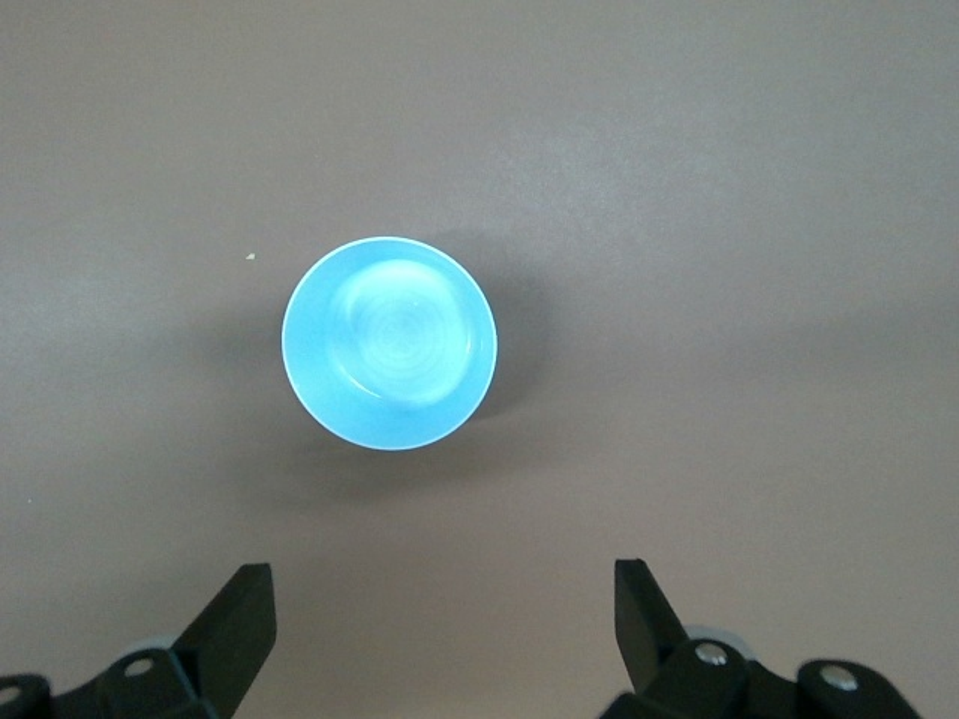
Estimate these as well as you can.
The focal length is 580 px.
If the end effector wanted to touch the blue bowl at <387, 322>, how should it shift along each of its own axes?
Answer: 4.8 cm to the left / 6.0 cm up / 21.1 cm forward.
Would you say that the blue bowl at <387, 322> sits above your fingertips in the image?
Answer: Yes.
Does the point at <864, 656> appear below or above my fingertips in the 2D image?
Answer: Below.
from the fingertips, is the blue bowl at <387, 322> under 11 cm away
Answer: No.
